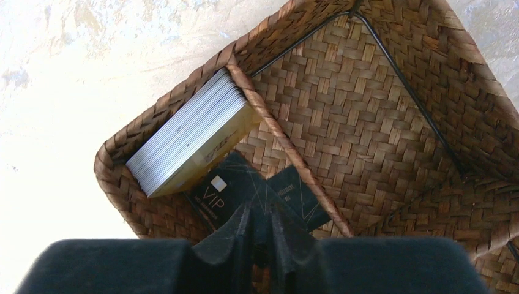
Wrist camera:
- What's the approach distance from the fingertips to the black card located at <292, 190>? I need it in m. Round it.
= 0.05
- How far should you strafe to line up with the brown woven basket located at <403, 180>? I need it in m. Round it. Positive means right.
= +0.11
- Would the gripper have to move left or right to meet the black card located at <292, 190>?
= right
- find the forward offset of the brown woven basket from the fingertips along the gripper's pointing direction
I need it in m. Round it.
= 0.05
